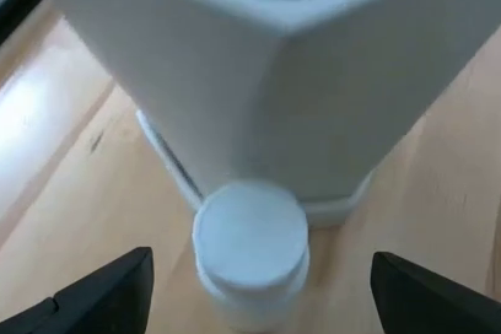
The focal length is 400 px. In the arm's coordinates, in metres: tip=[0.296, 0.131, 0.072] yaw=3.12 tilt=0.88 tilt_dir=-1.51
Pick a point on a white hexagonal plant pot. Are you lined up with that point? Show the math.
White hexagonal plant pot: pixel (291, 89)
Spot straight below the gripper: (269, 280)
Error right in the image ~ 0.007 m
Error up in the image ~ 0.027 m
Image right, in the arm's axes = (cos(yaw), sin(yaw)) = (cos(3.12), sin(3.12)) = (-1.000, 0.022)
Image up, in the arm's axes = (-sin(yaw), cos(yaw)) = (-0.022, -1.000)
Move = error right * image right + error up * image up = 0.007 * (-1.000, 0.022) + 0.027 * (-0.022, -1.000) = (-0.008, -0.027) m
Goal = tip + move = (0.296, 0.131) + (-0.008, -0.027) = (0.288, 0.104) m
Length of the move = sqrt((-0.008)**2 + (-0.027)**2) = 0.028 m
Lined up (within 0.02 m)? 0.028 >= 0.02, so no
